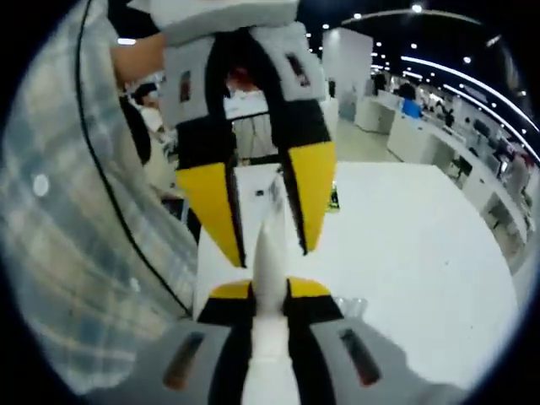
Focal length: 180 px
1. Give me the depth of the point at 226,299.
78 mm
2. Estimate how far from the lens the point at 358,284 is.
271 mm
3. Quick one: depth of the point at 381,270?
287 mm
4. What's nearer the camera in this picture, the point at 342,301 or the point at 334,337?
The point at 334,337
5. So how far away from us is the point at 353,89 in this picture?
3077 mm
6. Please tell me the depth of the point at 172,180 as seen from the camera.
1669 mm
